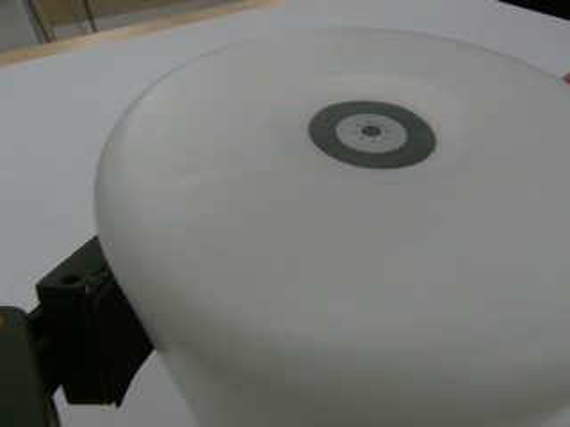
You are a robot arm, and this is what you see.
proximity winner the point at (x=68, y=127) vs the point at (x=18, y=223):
the point at (x=18, y=223)
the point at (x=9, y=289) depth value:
19.1cm
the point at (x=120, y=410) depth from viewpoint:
15.1cm
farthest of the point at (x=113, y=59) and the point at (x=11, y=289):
the point at (x=113, y=59)
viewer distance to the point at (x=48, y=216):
22.4cm
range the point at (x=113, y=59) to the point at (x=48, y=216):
20.4cm
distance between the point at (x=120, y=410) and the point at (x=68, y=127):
21.6cm
